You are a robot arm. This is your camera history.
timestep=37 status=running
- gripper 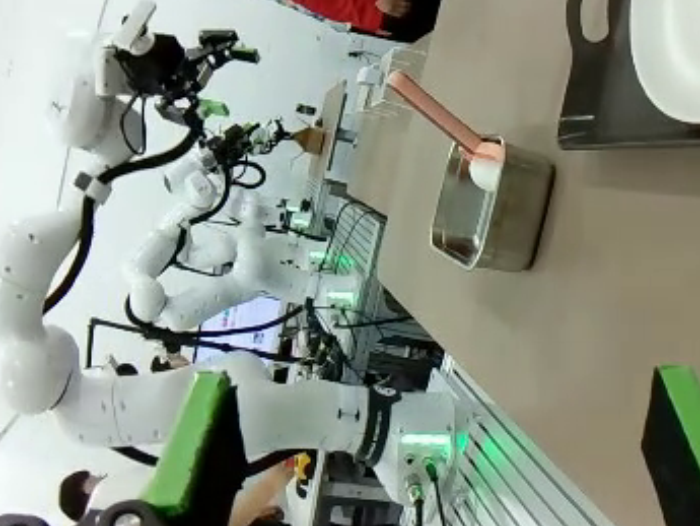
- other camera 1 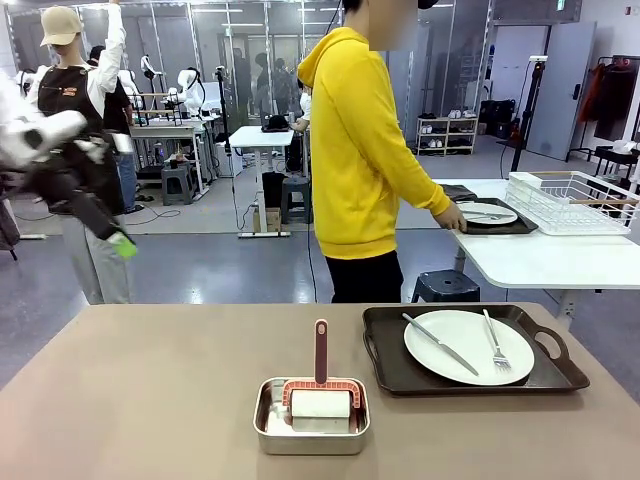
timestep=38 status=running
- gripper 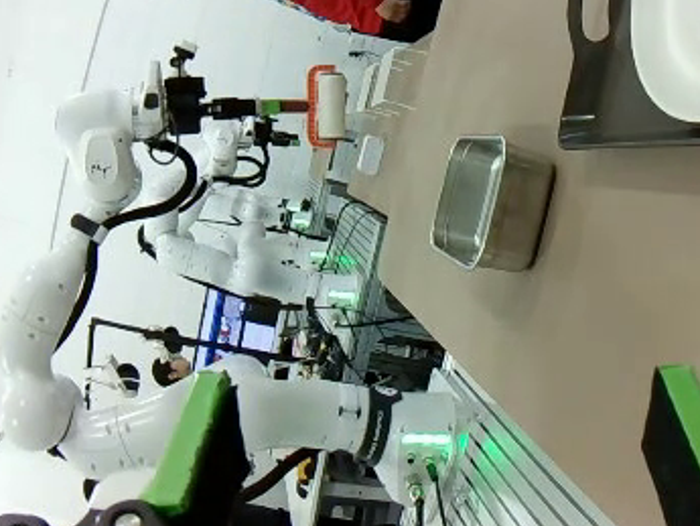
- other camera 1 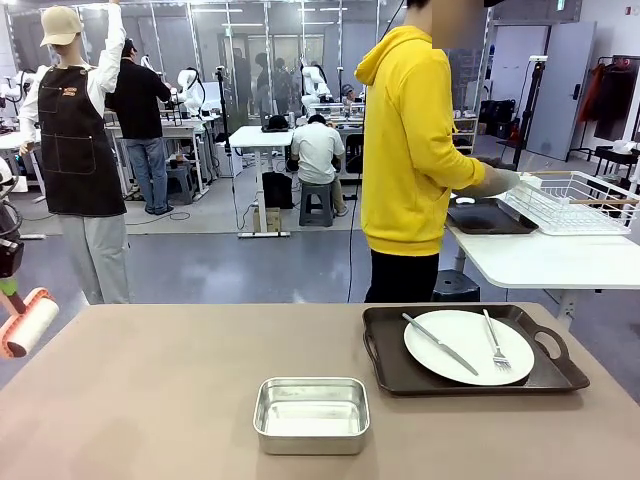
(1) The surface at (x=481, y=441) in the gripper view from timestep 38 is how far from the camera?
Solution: 42 inches
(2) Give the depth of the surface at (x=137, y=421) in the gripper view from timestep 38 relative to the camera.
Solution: 44 inches
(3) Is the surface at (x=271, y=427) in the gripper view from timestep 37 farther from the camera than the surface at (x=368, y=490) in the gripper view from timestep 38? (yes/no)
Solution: No
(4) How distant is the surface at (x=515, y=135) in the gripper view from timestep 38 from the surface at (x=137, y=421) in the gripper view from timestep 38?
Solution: 29 inches
